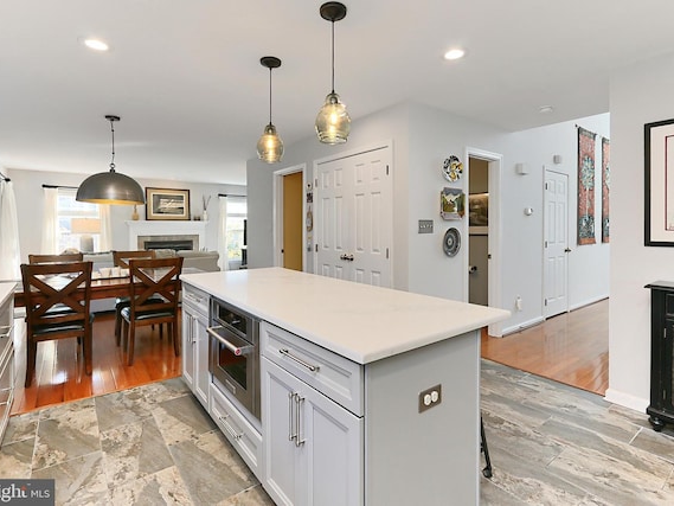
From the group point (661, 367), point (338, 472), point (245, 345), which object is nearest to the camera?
point (338, 472)

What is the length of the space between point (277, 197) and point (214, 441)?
364 cm

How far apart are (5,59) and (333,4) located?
7.61 ft

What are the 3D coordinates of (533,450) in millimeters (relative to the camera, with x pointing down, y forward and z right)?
(1083, 1990, 1079)

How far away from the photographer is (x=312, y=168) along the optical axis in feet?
14.8

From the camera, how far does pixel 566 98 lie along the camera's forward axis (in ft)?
10.4

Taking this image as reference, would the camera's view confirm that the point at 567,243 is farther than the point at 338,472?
Yes

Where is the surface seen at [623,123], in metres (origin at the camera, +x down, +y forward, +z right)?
(-0.89, 2.47, 1.97)

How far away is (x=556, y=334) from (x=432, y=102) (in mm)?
2910

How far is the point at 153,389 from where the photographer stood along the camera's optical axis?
2.88 meters

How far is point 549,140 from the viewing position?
4660 mm

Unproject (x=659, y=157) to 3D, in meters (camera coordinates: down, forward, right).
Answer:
(-0.61, 2.28, 2.05)

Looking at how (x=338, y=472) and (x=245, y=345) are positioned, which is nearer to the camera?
(x=338, y=472)

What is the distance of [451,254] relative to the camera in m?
3.56

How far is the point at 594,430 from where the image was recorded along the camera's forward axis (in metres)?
2.18

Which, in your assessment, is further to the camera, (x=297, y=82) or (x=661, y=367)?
(x=297, y=82)

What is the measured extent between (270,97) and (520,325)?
3.68 m

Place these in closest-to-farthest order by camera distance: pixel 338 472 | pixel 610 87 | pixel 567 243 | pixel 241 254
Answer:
pixel 338 472
pixel 610 87
pixel 567 243
pixel 241 254

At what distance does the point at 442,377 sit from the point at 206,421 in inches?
68.5

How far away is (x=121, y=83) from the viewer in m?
2.97

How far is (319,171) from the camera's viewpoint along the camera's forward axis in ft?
14.4

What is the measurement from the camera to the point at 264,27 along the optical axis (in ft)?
7.04

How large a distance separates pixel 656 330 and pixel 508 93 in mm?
2056
